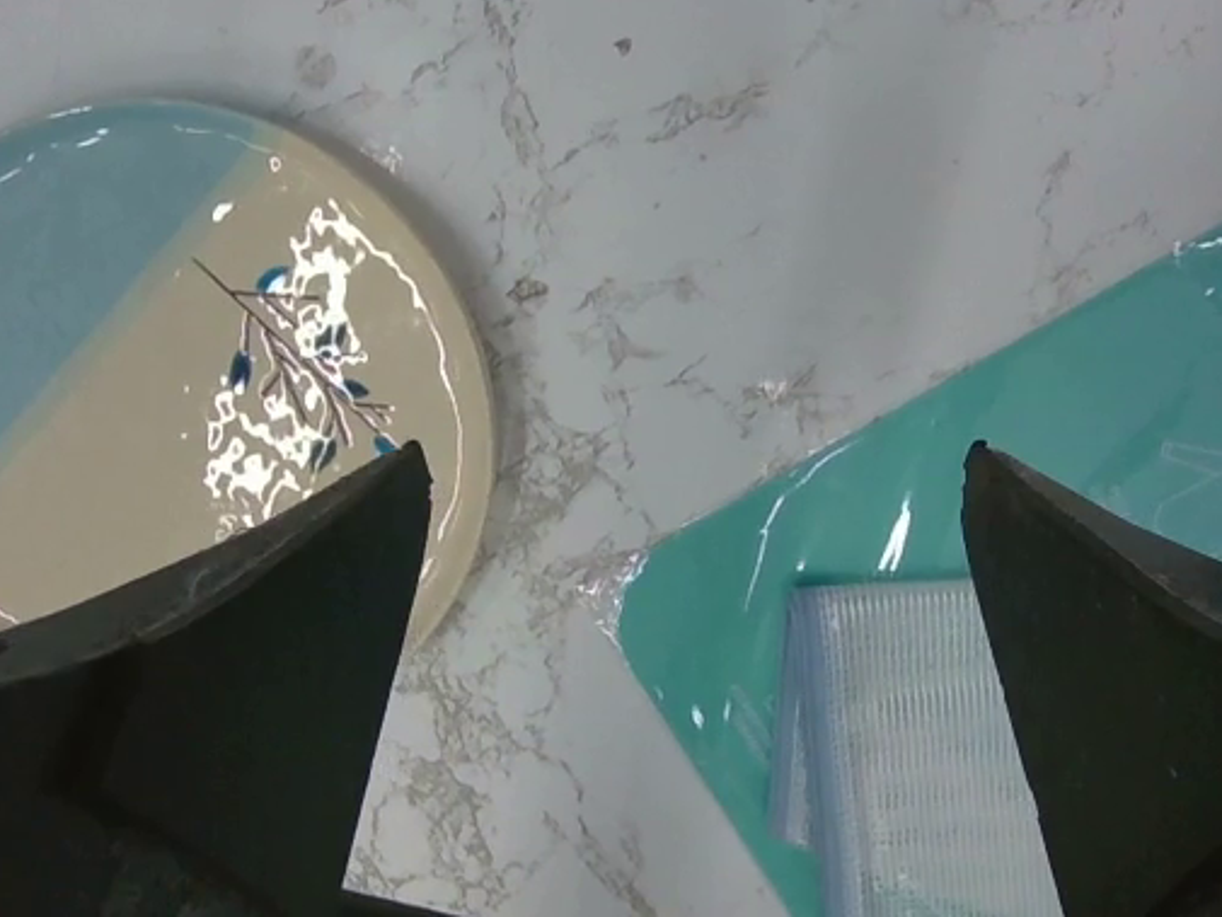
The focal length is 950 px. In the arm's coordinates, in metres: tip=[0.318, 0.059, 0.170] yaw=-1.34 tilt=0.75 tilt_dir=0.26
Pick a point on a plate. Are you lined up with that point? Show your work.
Plate: at (194, 323)
Where the gripper would land if it went straight down: (706, 346)
Gap right in the picture ≈ -0.163 m
Gap up in the picture ≈ 0.009 m
Picture right, in the arm's axes = (cos(yaw), sin(yaw)) = (cos(-1.34), sin(-1.34)) = (0.229, -0.973)
Picture up, in the arm's axes = (-sin(yaw), cos(yaw)) = (0.973, 0.229)
Move = gap right * picture right + gap up * picture up = -0.163 * (0.229, -0.973) + 0.009 * (0.973, 0.229) = (-0.029, 0.161) m
Goal = tip + move = (0.318, 0.059) + (-0.029, 0.161) = (0.289, 0.220) m
Distance to move = sqrt((-0.029)^2 + 0.161^2) = 0.164 m
Lined up (within 0.02 m)? 0.164 >= 0.02, so no
